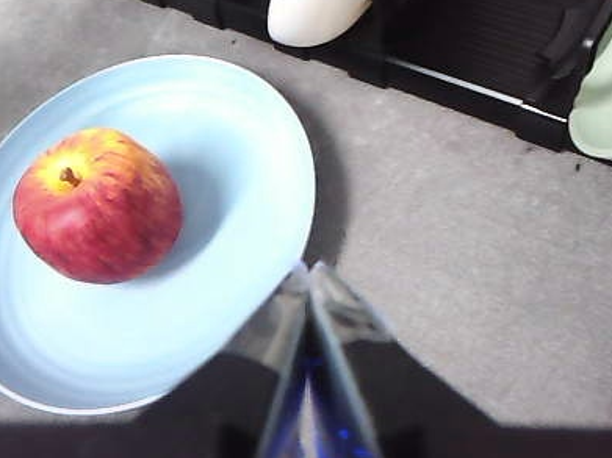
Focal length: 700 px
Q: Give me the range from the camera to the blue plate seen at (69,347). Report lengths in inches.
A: It's about 13.9in away.
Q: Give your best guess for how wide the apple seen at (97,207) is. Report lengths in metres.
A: That'd be about 0.074m.
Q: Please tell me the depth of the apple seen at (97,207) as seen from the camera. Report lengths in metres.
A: I'd estimate 0.315m.
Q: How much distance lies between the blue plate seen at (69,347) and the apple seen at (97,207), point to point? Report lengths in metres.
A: Best guess: 0.085m.
